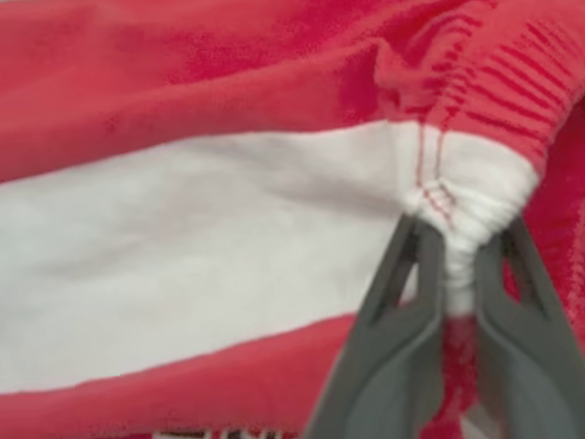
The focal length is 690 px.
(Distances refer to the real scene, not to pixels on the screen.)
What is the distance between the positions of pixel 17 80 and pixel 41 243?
0.057m

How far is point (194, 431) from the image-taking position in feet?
0.426

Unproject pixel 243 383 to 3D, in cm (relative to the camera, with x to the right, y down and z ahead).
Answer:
(-0.8, 2.7, 12.0)

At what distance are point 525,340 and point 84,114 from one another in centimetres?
11.3

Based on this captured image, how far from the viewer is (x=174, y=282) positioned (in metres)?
0.138

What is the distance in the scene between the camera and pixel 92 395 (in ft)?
0.436

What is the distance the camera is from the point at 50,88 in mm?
178

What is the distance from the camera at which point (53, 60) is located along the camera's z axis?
186 millimetres

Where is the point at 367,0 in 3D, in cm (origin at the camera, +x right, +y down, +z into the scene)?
(1.5, -4.6, 14.2)

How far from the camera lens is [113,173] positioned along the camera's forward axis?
15.1cm

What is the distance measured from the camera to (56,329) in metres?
0.146

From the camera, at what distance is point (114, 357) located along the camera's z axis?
0.451 feet

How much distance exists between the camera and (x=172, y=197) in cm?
14.4

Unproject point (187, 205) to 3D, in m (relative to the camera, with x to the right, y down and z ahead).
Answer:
(-0.020, -0.003, 0.142)
